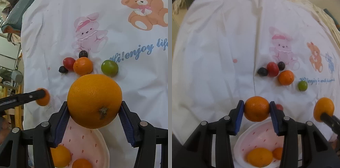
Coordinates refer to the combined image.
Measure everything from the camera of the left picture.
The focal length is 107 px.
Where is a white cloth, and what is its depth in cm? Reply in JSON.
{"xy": [159, 82], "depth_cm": 15.4}
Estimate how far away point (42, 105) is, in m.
0.22
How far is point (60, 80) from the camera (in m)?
0.28
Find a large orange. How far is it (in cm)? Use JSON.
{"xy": [94, 100], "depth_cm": 9.2}
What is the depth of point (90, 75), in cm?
10.9
